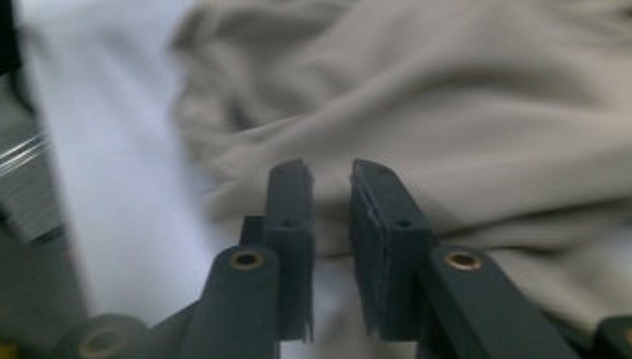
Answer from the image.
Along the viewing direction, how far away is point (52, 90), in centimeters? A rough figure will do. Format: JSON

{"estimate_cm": 24}

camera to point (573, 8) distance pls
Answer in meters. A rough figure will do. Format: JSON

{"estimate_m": 0.23}

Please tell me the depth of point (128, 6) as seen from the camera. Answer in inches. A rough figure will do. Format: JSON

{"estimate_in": 11}

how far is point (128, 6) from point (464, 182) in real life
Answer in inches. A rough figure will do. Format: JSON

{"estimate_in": 10}

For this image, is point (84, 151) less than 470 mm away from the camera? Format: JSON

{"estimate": true}

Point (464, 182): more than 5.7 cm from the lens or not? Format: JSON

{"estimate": true}

